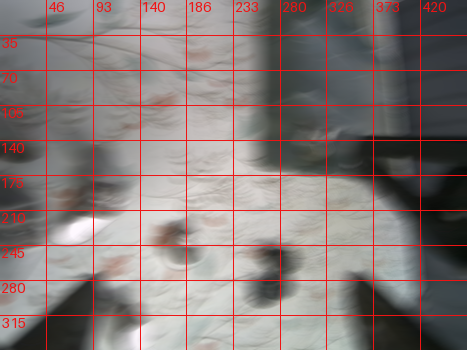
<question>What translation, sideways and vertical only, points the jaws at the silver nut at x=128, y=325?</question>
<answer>Left by 53 mm, down by 60 mm</answer>
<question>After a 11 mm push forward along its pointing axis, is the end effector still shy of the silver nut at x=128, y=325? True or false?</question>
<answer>True</answer>
